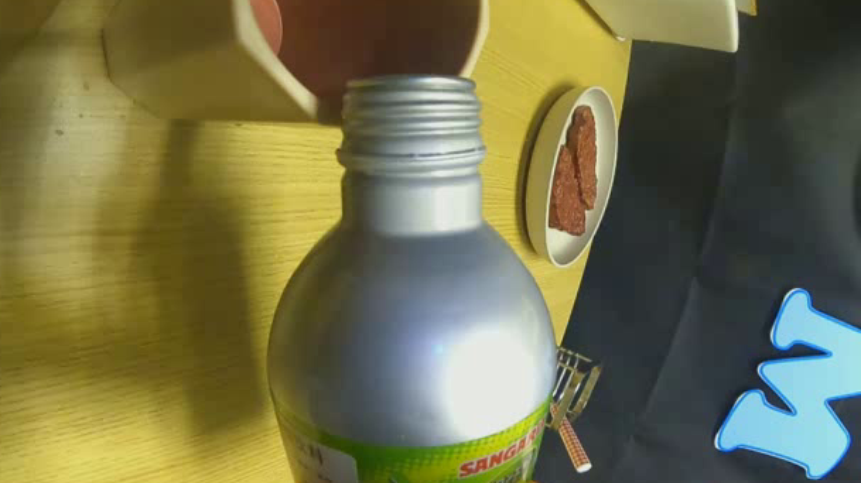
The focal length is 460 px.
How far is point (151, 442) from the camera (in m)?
0.222
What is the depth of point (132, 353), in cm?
20.1
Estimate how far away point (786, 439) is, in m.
0.564
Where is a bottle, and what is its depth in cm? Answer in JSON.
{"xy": [412, 328], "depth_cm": 7.8}
